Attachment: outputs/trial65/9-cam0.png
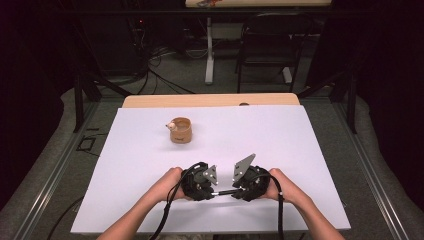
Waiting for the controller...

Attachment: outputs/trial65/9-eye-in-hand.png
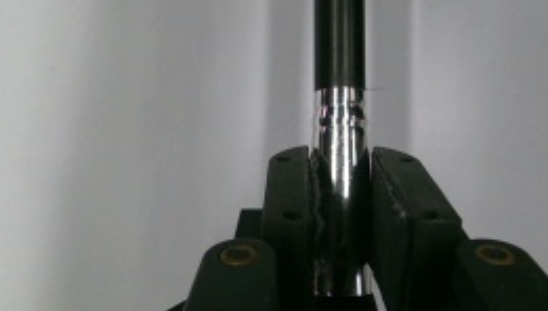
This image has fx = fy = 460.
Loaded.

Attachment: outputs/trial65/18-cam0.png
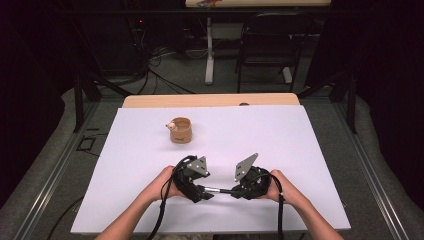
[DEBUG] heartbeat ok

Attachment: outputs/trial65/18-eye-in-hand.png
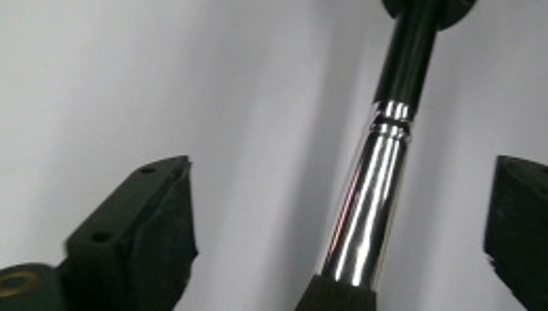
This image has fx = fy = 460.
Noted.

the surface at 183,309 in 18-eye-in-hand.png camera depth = 14.3 cm.
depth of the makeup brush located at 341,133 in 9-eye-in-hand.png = 9.0 cm.
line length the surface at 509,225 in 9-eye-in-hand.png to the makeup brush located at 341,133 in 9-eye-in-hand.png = 8.2 cm.
